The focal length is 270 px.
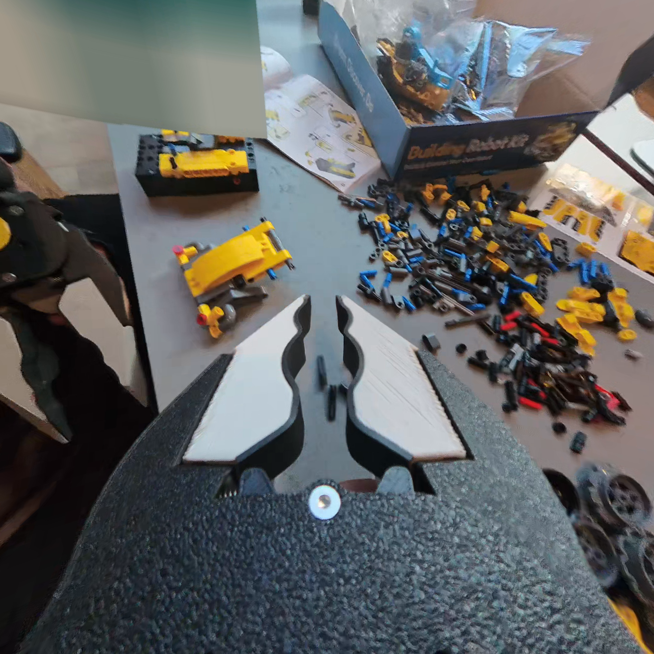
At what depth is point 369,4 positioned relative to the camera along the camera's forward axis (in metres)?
0.29

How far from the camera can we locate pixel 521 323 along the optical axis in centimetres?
23.6

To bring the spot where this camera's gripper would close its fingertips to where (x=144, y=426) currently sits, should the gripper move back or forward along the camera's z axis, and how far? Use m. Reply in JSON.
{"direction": "forward", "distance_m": 0.134}

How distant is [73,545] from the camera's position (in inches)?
8.46

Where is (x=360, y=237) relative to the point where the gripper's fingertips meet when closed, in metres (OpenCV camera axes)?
(0.033, -0.073, 0.113)

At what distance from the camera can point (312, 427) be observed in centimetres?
19.0

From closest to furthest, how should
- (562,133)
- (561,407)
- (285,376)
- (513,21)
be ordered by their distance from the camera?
(285,376), (561,407), (562,133), (513,21)

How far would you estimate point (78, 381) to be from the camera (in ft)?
0.92

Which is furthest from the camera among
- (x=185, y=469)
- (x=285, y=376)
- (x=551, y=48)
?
(x=551, y=48)

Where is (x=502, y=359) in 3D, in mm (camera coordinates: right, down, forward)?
(142, 26, 222)

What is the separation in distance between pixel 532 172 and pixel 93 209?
0.57 meters

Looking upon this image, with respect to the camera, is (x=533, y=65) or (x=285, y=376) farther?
(x=533, y=65)

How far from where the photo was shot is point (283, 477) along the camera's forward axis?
17.5cm

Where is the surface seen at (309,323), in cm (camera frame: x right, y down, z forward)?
(-0.8, -0.2, 13.3)

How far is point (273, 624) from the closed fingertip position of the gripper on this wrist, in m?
0.13

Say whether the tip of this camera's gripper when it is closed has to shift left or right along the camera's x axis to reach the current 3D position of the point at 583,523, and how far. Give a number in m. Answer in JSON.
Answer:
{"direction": "right", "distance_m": 0.156}

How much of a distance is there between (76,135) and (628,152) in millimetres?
1925

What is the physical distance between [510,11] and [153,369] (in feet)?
2.04

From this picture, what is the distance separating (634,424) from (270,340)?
0.952ft

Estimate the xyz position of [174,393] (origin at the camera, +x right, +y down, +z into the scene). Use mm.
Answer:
(-106, 46, 190)

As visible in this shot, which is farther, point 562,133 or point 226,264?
point 562,133

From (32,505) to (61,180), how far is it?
58.54 inches

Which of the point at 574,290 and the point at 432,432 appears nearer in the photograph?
the point at 432,432

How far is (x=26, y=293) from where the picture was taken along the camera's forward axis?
185 millimetres

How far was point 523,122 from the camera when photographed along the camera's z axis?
0.27 m

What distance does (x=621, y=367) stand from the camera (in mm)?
233

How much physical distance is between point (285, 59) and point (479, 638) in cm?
55.6
